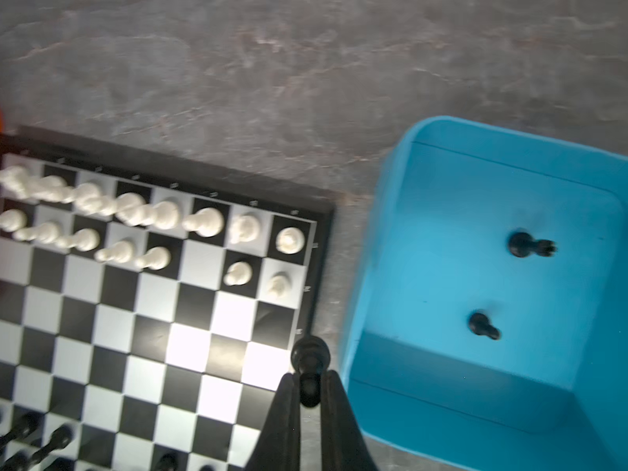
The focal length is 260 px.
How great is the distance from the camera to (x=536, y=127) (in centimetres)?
20.1

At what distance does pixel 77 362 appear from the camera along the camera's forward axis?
0.692 ft

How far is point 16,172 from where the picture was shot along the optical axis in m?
0.176

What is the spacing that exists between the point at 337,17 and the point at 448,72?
9.3 centimetres

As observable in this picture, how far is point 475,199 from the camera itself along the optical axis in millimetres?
203

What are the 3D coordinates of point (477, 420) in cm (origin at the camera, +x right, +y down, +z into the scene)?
(12.7, 13.5, 21.1)

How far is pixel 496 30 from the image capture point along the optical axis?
19.8 centimetres

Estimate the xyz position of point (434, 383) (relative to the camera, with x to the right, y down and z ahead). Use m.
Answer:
(0.095, 0.110, 0.213)

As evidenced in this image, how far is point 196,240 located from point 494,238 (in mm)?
228

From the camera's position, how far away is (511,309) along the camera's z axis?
20.7cm

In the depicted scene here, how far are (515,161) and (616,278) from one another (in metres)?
0.110

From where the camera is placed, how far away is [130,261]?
0.668 feet

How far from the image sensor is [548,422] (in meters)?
0.211

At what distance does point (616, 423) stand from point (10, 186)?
428 mm

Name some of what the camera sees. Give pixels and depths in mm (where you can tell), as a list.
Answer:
- board [191, 346]: 206 mm
- black pawn [309, 358]: 96 mm
- blue tray [372, 244]
